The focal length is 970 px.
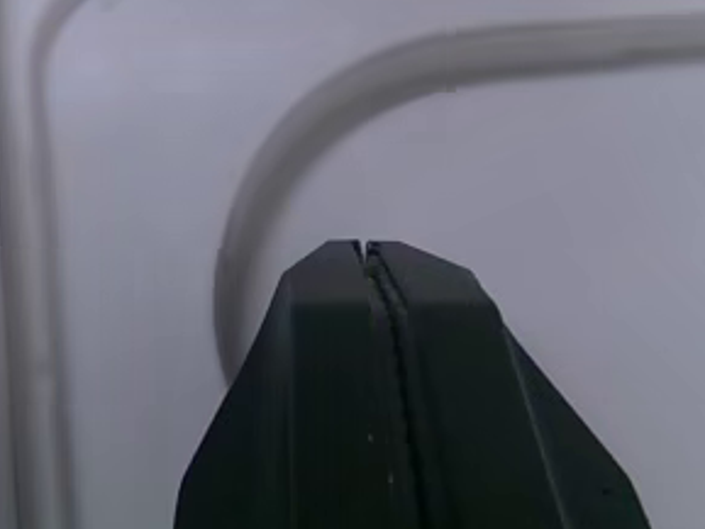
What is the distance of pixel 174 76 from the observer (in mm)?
101

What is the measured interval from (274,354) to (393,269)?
0.050ft

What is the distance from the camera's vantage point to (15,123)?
97 millimetres

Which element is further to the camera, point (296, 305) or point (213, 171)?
point (213, 171)

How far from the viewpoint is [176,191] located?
100mm

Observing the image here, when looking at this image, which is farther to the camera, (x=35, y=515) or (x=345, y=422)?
(x=35, y=515)

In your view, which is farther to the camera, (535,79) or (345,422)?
(535,79)

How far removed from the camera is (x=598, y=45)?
11.3 centimetres

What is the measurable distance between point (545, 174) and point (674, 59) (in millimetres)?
21

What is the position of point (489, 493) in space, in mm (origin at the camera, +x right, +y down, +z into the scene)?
(9, 14, 62)

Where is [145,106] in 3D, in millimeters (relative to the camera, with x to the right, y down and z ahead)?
(-22, -17, 100)

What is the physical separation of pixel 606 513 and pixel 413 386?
0.59 inches

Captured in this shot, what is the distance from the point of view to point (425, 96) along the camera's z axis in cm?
10.9

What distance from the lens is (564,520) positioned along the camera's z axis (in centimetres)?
6.3

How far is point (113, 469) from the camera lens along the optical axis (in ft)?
0.31

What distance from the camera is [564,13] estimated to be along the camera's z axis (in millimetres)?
112

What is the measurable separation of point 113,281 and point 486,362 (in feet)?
0.14

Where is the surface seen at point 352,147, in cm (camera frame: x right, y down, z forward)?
(0.0, -1.3, 10.7)

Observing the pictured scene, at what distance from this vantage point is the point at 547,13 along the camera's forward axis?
0.11m
